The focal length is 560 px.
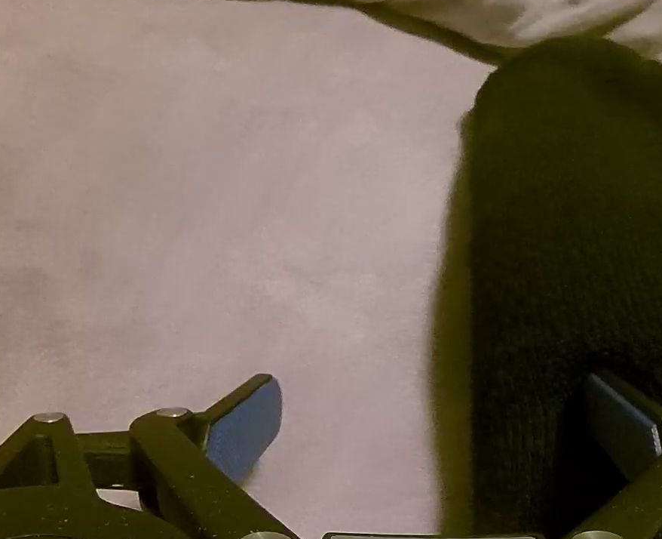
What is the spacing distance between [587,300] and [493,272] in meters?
0.033

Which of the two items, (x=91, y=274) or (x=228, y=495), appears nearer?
(x=228, y=495)

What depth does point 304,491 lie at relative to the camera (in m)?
0.168

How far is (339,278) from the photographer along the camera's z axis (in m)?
0.230

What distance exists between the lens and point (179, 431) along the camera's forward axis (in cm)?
9.5

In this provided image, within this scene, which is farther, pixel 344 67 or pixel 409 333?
pixel 344 67

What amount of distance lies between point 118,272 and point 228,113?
0.119 meters

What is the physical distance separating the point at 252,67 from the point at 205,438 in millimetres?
271

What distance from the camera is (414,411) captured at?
0.195 meters

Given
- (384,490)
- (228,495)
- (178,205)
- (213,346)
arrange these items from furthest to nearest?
1. (178,205)
2. (213,346)
3. (384,490)
4. (228,495)

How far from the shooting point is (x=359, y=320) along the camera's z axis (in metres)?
0.218

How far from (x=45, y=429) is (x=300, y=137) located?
0.734 feet

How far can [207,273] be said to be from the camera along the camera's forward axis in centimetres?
21.8

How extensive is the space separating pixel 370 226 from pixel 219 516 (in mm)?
193

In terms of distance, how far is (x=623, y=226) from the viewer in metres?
0.174

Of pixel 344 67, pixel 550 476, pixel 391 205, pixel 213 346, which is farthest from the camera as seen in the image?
pixel 344 67

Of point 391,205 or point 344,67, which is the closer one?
point 391,205

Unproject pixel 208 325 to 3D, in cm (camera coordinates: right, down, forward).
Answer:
(-4.5, 2.0, 20.3)

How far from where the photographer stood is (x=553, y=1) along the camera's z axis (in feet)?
1.281

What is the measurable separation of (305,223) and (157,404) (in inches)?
4.15

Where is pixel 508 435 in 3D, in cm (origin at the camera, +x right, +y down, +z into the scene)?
(4.5, 4.4, 13.8)

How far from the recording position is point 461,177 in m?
0.295

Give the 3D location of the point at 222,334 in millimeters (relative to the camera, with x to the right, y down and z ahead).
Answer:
(-40, 23, 201)
